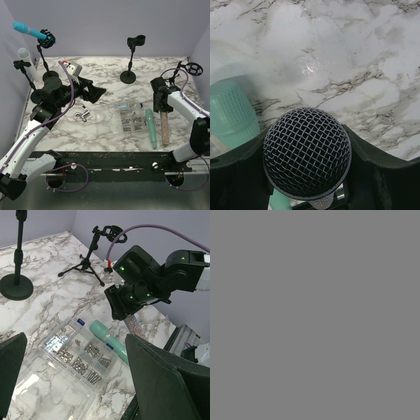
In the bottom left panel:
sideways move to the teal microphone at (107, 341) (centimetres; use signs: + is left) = -8
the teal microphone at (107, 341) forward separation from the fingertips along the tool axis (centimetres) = 21
